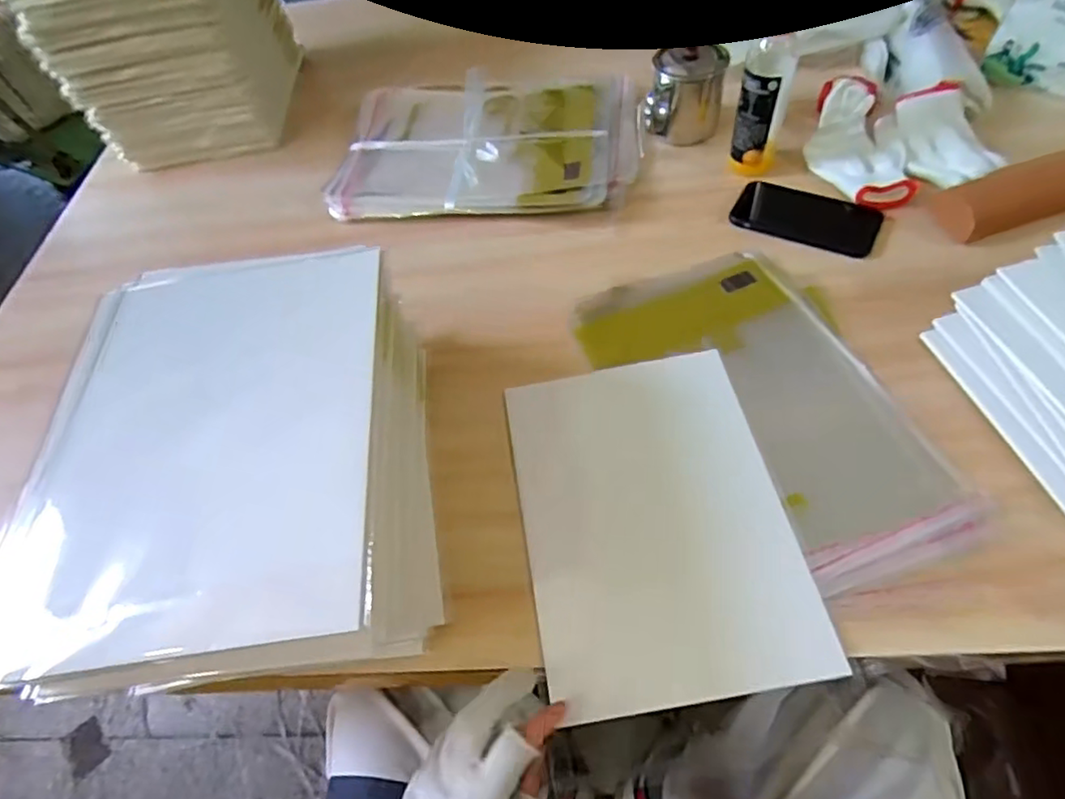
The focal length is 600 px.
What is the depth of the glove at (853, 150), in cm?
70.7
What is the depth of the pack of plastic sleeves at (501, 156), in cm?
77.9
